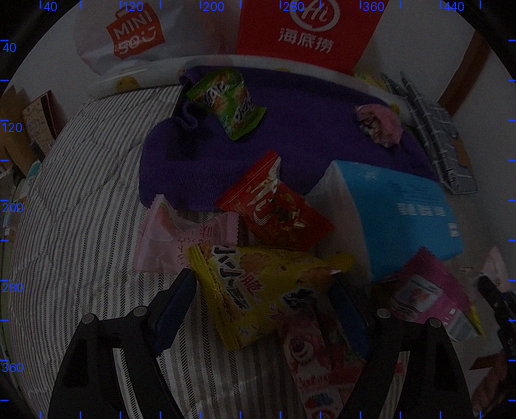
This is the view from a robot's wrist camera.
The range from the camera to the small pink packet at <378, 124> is 21.9 cm.
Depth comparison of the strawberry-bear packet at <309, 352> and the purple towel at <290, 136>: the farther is the purple towel.
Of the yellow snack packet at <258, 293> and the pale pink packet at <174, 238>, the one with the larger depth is the pale pink packet.
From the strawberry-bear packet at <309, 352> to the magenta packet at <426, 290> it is 7.6 cm.
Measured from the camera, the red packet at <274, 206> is 12.5 cm away.
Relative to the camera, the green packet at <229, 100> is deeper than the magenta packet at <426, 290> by 8.8 cm.
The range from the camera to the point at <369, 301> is 7.6 cm.
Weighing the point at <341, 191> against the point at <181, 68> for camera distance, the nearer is the point at <341, 191>.
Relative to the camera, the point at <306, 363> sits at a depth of 9.2 cm.
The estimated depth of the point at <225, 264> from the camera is 10.1 cm.
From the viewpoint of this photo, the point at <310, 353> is 9.5 cm away.
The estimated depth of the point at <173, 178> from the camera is 12.9 cm.
